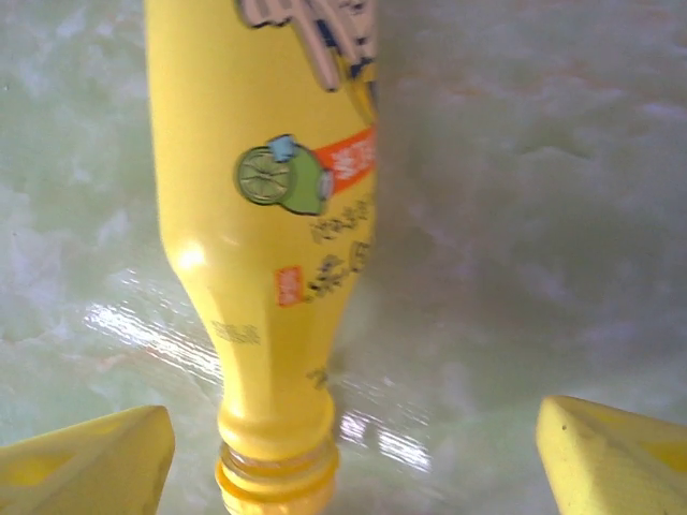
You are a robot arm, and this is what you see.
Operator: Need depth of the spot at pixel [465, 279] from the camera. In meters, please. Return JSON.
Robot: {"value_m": 0.169}
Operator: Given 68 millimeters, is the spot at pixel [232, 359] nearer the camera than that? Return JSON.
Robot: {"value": false}
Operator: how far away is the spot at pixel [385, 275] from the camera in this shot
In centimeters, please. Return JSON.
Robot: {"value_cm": 17.1}
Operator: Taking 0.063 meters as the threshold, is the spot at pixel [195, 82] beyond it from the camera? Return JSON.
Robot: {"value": true}
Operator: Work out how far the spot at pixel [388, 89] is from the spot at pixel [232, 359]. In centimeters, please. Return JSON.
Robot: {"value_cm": 11.8}
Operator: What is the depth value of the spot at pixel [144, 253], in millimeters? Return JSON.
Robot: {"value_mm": 175}
